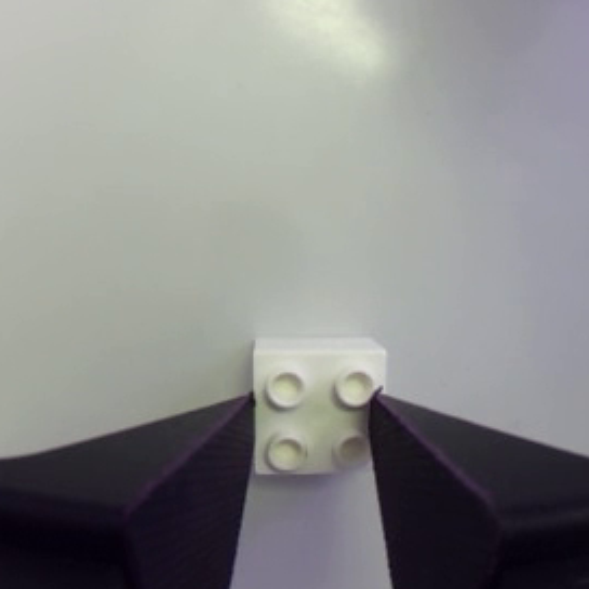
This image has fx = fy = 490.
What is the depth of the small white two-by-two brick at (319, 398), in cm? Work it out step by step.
Real size ≈ 3.6 cm
Endpoints: (319, 338), (319, 475)
Size in the image = 475 - 338 = 137 px
Distance from the camera = focal length × real size / size in the image = 490 × 3.6 / 137 = 12.9 cm
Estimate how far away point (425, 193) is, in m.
0.133
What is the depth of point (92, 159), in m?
0.123
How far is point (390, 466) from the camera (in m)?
0.093
